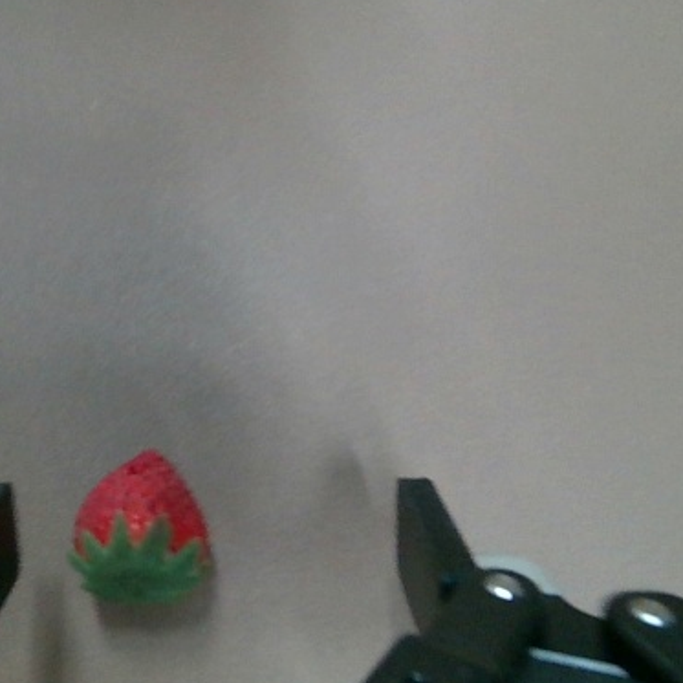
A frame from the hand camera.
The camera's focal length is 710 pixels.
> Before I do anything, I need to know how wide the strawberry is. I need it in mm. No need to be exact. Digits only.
30
